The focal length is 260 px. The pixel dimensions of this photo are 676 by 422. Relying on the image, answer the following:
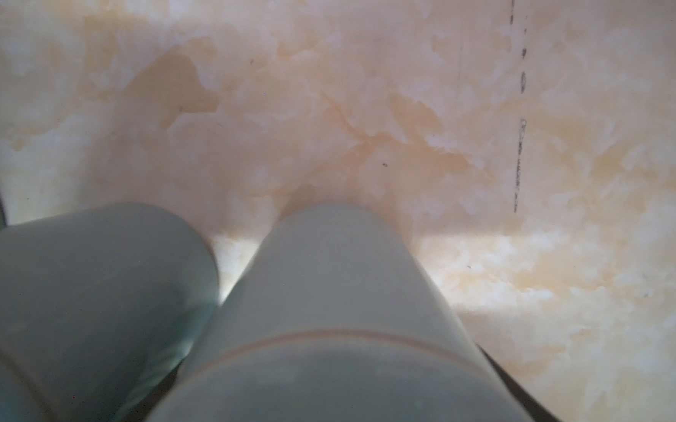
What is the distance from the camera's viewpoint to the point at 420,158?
5.02 inches

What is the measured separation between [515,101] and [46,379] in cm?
18.5

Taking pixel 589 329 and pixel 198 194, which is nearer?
pixel 198 194

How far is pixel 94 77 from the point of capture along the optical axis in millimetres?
115

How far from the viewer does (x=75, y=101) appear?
4.60 inches

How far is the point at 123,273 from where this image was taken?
8.3 cm

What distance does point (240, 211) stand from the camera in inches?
5.09

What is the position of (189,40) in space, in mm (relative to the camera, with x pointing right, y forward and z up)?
(-68, 114, 73)

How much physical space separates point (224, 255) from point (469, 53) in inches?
5.94

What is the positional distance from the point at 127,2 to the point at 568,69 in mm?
204

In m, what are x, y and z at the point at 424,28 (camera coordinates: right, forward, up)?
(0.039, 0.117, 0.078)

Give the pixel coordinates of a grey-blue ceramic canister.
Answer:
[338, 297]

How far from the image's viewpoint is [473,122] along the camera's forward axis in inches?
4.93

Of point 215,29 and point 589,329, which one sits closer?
point 215,29

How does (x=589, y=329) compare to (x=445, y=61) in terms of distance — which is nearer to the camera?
(x=445, y=61)

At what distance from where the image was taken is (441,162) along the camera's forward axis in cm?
12.8

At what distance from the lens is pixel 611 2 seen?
0.386ft

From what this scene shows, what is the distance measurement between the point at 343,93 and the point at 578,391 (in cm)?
20.7
